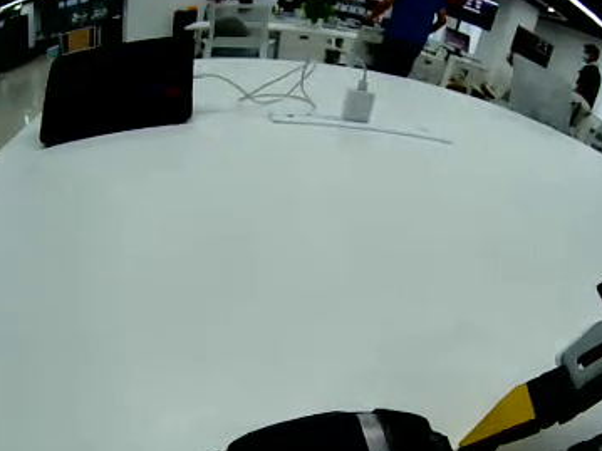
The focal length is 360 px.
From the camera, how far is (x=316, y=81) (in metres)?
0.779

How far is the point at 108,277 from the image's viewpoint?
0.220 metres

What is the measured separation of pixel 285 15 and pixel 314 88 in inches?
146.06

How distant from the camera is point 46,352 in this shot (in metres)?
0.165

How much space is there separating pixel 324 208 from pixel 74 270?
21.0 cm

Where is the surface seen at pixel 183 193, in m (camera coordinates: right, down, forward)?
(-0.106, -0.032, 0.312)

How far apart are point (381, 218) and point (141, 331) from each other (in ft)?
0.706

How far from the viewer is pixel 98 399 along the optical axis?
14.8 cm

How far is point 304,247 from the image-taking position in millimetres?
264

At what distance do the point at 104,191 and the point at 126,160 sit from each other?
6.8cm

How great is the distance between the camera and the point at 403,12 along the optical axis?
8.458 ft

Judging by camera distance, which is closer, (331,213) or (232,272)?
(232,272)

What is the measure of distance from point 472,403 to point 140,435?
17.9 centimetres

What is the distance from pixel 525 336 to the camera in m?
0.211

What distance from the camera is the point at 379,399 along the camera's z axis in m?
0.165

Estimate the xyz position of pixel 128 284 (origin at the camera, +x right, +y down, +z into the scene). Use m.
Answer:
(-0.116, 0.033, 0.217)

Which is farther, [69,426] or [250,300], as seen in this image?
[250,300]

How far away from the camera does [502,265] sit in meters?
0.278

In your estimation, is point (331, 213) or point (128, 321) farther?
point (331, 213)

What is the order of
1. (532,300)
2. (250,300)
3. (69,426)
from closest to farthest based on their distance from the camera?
1. (69,426)
2. (250,300)
3. (532,300)

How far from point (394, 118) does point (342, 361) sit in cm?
52.3

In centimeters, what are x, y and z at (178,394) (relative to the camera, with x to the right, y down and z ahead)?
(-6.4, 8.1, 15.8)

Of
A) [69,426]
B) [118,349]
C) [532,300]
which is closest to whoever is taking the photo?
[69,426]
